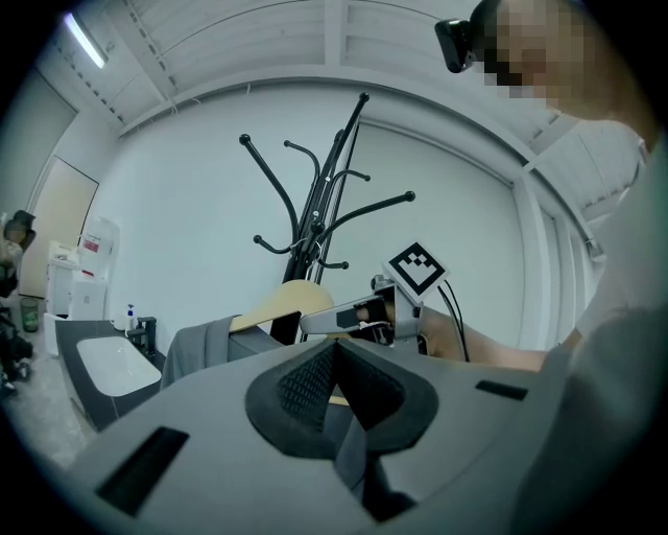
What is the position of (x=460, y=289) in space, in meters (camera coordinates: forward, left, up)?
(0.769, -0.731, -0.138)

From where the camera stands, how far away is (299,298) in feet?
0.720

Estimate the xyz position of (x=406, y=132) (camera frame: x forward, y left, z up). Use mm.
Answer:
(926, -547, 1024)

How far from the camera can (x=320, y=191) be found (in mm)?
327

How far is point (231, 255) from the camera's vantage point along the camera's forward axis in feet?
1.956

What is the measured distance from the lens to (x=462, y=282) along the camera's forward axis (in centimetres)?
77.6

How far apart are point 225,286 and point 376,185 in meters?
0.940

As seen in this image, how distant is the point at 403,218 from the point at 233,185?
91.5 centimetres

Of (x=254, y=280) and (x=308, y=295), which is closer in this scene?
(x=308, y=295)

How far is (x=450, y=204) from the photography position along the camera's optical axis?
0.858m

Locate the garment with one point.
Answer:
[351,449]

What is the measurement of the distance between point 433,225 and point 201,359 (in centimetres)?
109.1

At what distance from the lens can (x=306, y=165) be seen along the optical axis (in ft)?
2.218

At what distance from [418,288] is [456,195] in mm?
1143

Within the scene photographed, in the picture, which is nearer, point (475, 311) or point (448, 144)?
point (475, 311)

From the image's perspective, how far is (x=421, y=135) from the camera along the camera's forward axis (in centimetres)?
92.4

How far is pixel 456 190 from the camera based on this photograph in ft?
2.888

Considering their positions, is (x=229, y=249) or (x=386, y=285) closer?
(x=386, y=285)
